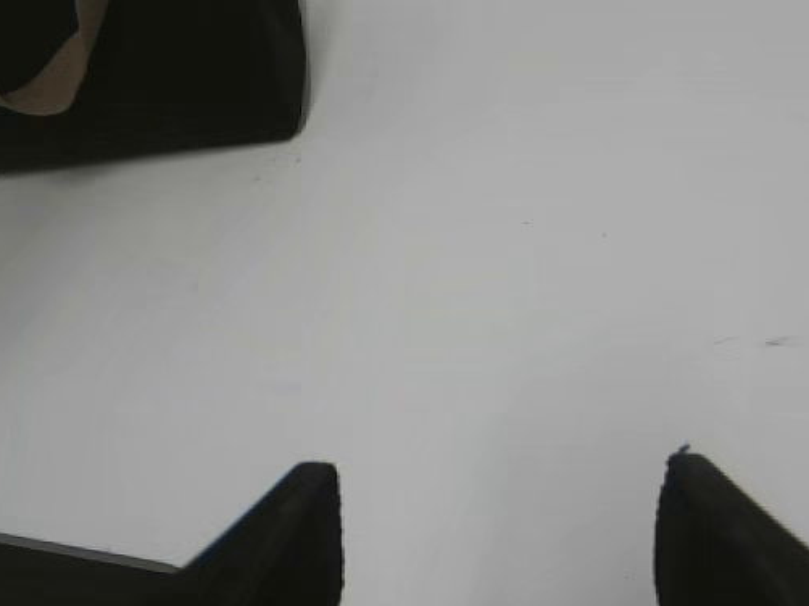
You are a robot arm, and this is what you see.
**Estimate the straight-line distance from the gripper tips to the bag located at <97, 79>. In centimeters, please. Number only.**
40

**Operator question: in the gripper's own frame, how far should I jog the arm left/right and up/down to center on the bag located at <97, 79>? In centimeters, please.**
20 to the left and 3 up

